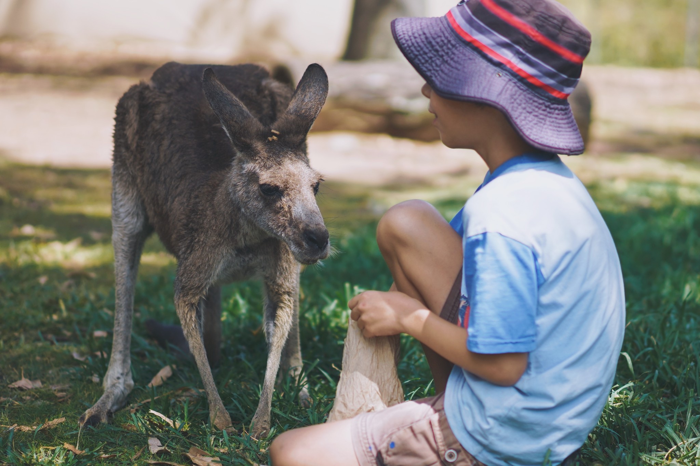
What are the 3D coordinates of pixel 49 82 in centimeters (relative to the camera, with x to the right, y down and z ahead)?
(-513, -257, 1162)

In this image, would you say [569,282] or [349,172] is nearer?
[569,282]

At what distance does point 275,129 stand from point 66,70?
11.5 m

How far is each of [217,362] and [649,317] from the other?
211cm

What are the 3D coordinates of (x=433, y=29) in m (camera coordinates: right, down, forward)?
(0.24, -0.60, 2.00)

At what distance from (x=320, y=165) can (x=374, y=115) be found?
3.71 feet

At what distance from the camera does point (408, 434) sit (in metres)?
1.94

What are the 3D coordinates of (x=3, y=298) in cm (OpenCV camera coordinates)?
(-197, 37, 386)

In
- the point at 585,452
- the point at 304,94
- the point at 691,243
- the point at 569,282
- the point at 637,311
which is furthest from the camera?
the point at 691,243

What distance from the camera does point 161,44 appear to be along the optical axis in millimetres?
14883

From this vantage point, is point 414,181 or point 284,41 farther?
point 284,41

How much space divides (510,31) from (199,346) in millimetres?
1636

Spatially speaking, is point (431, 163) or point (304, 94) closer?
point (304, 94)

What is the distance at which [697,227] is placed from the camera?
4934 mm

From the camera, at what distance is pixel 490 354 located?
1748mm

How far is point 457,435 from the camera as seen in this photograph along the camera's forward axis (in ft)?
6.12

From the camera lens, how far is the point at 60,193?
6.19 meters

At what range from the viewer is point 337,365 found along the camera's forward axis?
3.15 metres

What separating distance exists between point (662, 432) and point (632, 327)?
3.12ft

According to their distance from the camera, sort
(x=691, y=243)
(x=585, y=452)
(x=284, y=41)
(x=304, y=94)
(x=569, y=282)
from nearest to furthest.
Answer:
(x=569, y=282) < (x=585, y=452) < (x=304, y=94) < (x=691, y=243) < (x=284, y=41)

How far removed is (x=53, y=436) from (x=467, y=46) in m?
2.08

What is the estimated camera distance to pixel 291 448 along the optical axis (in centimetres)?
199

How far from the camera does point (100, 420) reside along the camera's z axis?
2699 mm
